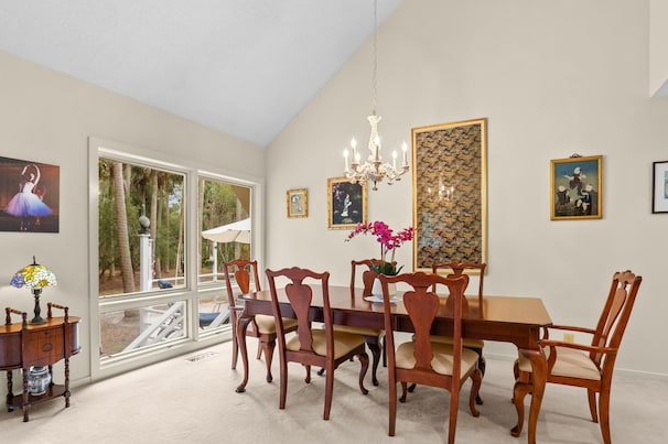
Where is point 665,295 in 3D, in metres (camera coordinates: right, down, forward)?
(2.86, 0.64, 3.39)

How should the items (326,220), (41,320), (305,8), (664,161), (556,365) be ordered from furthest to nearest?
(326,220) → (305,8) → (664,161) → (41,320) → (556,365)

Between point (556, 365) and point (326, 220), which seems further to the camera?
point (326, 220)

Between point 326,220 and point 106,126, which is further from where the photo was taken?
point 326,220

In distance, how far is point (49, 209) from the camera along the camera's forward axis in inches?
120

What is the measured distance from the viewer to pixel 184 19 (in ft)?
11.0

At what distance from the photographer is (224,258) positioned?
4.88 m

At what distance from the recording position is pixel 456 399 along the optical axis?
225cm

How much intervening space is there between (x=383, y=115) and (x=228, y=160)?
1.95m

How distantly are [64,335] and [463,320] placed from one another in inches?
109

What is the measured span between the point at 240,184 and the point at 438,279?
3.59m

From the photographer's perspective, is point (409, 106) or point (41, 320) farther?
point (409, 106)

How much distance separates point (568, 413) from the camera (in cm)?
268

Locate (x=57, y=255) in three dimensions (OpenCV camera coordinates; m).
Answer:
(-2.18, 0.26, 3.10)

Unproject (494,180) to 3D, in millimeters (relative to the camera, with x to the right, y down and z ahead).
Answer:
(1646, -429, 4039)

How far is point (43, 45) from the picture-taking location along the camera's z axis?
291cm

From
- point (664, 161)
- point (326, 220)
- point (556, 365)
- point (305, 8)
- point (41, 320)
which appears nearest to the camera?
point (556, 365)

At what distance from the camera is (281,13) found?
391cm

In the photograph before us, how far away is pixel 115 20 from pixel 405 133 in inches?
116

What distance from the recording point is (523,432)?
242 centimetres

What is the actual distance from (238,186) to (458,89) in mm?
2913

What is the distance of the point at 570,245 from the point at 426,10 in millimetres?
2938

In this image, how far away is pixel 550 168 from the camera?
148 inches
